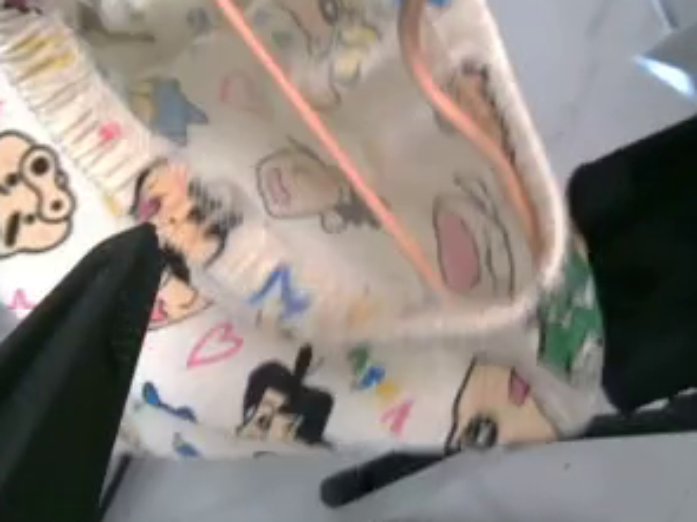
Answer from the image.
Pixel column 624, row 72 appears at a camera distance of 142.2 centimetres.
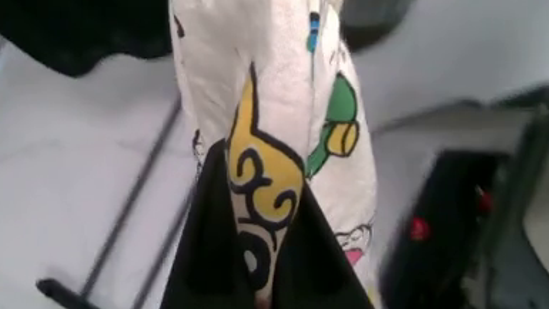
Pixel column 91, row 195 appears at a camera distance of 115.5 centimetres.
